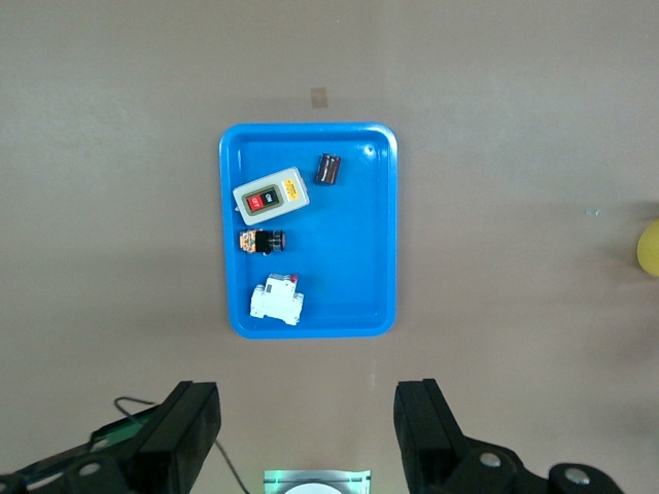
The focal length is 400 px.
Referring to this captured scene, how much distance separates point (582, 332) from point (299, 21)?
689mm

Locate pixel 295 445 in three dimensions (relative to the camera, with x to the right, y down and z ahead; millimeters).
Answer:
(-67, 346, 708)

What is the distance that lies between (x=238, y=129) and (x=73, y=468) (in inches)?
20.34

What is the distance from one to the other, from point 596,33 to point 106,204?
796mm

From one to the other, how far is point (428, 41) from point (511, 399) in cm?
61.5

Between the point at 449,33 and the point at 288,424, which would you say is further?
the point at 288,424

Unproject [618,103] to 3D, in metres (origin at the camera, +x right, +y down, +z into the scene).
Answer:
(0.447, -0.232, 0.619)

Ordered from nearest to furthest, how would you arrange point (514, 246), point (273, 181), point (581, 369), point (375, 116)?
point (273, 181), point (375, 116), point (514, 246), point (581, 369)

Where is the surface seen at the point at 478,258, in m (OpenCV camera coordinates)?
(0.240, 0.012, 0.657)

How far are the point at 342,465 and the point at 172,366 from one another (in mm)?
351

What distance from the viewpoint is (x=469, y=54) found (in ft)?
1.962

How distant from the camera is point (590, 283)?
26.42 inches

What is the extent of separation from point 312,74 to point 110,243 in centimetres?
41.2

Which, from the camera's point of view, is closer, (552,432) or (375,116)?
(375,116)

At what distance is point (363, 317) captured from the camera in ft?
2.151

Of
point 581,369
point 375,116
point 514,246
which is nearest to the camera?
point 375,116

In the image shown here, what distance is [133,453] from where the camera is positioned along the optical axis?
0.151 m

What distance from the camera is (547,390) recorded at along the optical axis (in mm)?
705

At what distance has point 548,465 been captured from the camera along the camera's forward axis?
2.403ft

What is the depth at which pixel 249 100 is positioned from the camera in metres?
0.600

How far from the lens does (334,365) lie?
2.241 feet

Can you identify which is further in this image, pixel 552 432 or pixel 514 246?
pixel 552 432

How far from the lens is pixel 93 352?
0.665 metres
